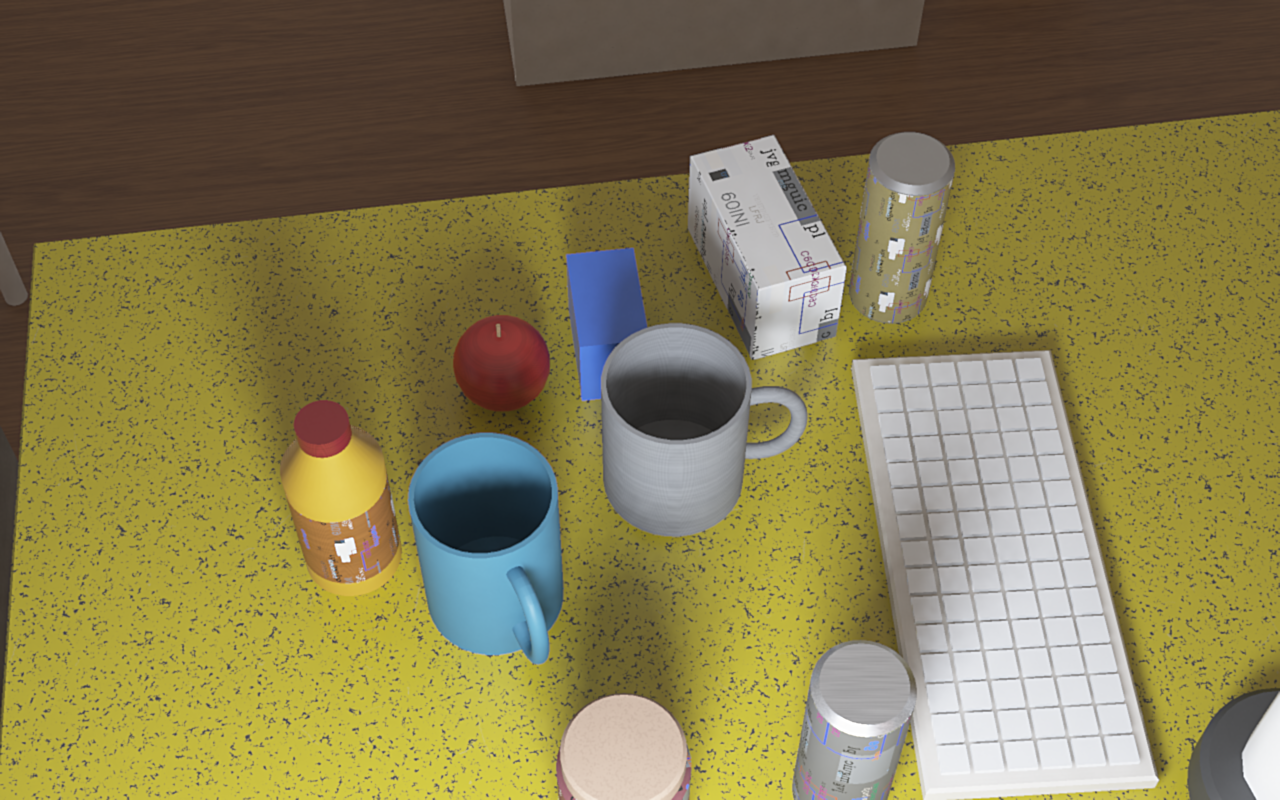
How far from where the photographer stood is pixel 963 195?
124.9 centimetres

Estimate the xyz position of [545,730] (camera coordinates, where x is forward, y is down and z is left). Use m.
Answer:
(1.005, 0.189, 0.054)

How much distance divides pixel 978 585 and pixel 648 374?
0.773 ft

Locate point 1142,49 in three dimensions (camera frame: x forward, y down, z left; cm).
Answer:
(252.7, -50.3, -72.1)

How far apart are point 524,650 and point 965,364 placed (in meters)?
0.350

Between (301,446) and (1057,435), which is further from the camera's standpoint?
(1057,435)

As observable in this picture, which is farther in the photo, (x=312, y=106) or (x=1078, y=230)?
(x=312, y=106)

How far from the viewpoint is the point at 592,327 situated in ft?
3.625

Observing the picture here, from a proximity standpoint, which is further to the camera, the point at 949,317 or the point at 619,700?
the point at 949,317

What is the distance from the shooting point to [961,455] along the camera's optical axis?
1097 mm

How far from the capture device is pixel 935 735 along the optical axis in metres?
0.986

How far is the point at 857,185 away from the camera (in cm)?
125.4

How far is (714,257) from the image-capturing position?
3.876 feet

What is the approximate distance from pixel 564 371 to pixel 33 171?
4.835ft

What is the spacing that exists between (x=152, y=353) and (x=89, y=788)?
30.6 cm

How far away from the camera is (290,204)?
7.695 ft

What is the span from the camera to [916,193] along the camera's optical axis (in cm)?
107.3
